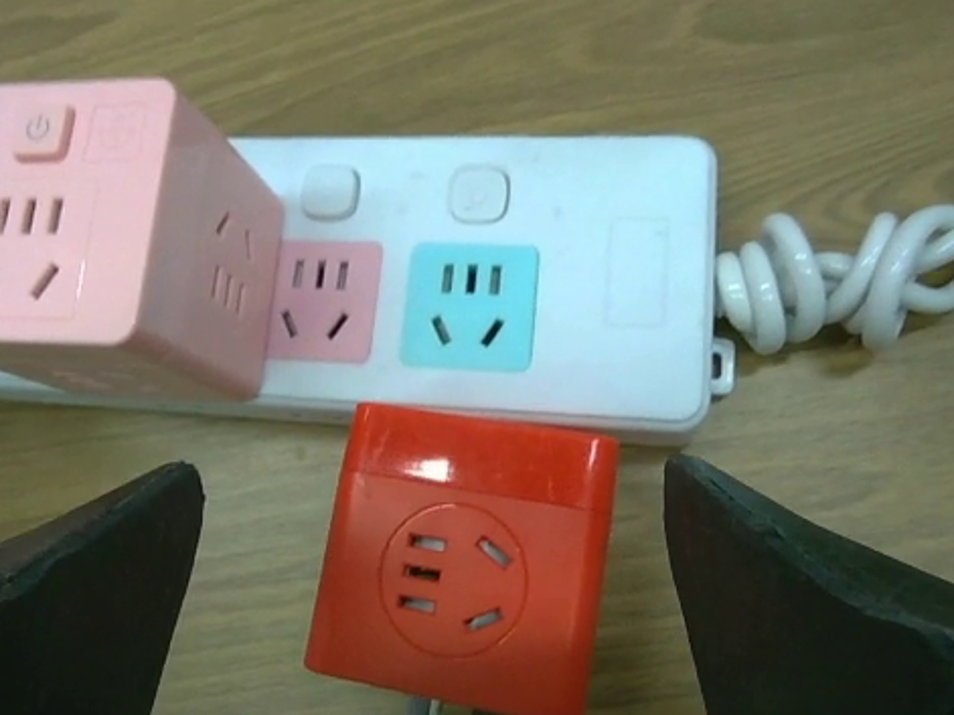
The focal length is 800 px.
Taking horizontal pixel position as a number rising toward the right, does the white power strip score lower than the pink cube adapter?

no

If you guide a person facing the camera toward the pink cube adapter by clock directions, with 12 straight ahead, is it closer to 9 o'clock or 3 o'clock?

3 o'clock

Sweeping the gripper from the image's right edge toward its left edge, which object does it meet first, the white power strip or the teal socket?

the white power strip

If this photo were flipped upside down, would the red plug appear above the white power strip?

yes

